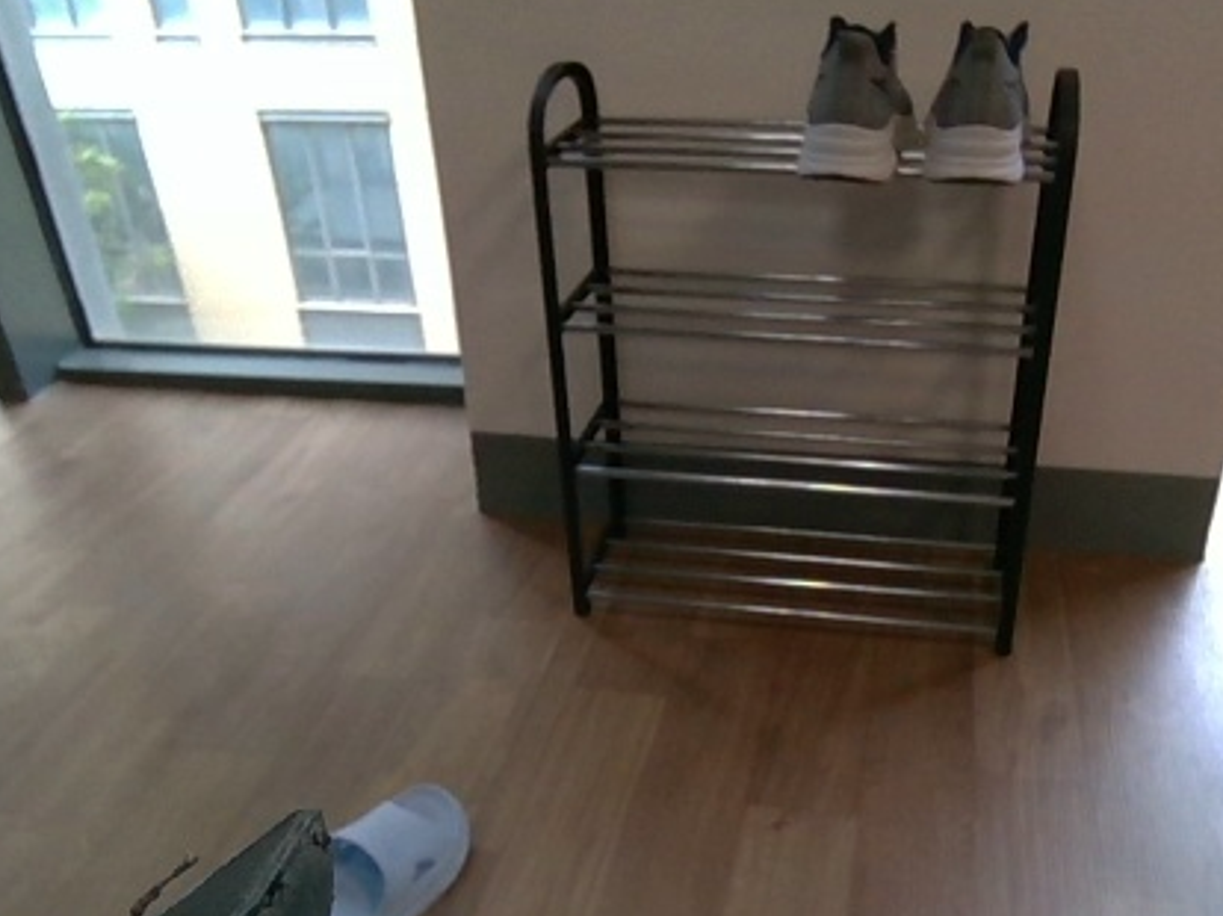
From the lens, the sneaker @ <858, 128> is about 38.8 inches away.
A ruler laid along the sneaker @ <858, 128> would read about 4.8 inches.
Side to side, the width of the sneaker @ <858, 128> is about 3.3 inches.
